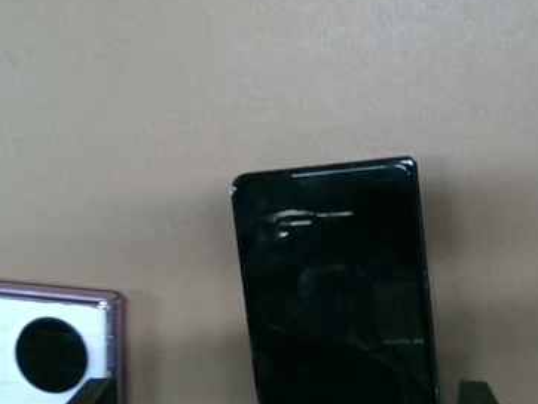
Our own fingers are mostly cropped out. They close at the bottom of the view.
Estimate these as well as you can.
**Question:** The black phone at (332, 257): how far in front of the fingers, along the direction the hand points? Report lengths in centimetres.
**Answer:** about 5.1 cm

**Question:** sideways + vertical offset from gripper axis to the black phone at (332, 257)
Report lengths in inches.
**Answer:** right by 0.5 in / up by 1.1 in

